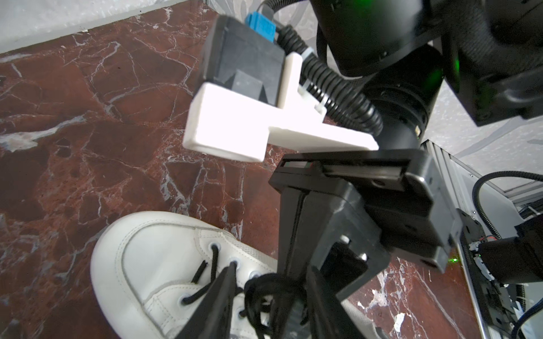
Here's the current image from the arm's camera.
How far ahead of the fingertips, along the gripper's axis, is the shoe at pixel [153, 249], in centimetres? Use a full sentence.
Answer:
The forward distance from the fingertips along the approach axis to the shoe at pixel [153, 249] is 4.1 cm.
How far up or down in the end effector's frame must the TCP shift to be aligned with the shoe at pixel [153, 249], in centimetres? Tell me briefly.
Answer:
The gripper should go 2.6 cm down.
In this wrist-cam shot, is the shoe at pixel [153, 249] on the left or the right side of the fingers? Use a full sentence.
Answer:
To line up with the shoe at pixel [153, 249], the gripper must shift left.
